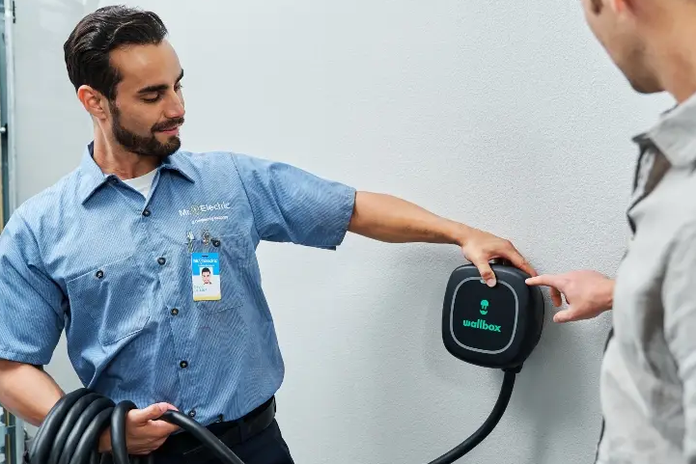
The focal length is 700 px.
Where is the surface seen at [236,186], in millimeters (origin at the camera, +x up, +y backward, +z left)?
(86, -1337, 210)

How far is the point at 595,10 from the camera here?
22.9 inches

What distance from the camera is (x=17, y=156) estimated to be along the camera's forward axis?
2.05 metres

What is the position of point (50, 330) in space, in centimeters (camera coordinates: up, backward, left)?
(-18, -127, 54)

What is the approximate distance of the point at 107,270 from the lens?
4.07 ft

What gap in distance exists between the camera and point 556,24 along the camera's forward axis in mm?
1029

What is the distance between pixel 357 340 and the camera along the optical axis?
1.38 m

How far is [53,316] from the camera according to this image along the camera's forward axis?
1.28 m

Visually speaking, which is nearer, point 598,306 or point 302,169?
point 598,306

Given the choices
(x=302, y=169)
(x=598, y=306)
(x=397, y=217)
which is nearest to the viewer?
(x=598, y=306)

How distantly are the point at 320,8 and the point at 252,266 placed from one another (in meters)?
0.52

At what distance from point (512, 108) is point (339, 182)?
0.36 m

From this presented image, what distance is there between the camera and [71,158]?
2.15 meters

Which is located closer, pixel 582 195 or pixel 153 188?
pixel 582 195

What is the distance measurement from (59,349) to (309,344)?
3.39 ft

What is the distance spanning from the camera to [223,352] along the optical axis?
4.09 ft

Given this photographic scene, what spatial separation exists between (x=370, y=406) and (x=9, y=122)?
121 centimetres

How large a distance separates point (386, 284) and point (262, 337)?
0.25 metres

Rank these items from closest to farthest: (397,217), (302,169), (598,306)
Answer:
(598,306), (397,217), (302,169)

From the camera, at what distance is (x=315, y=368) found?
1481mm

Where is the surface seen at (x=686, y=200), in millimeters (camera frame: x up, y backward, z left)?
(22, -494, -239)

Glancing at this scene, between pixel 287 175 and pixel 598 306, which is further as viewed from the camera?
pixel 287 175

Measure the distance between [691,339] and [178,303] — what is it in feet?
3.07
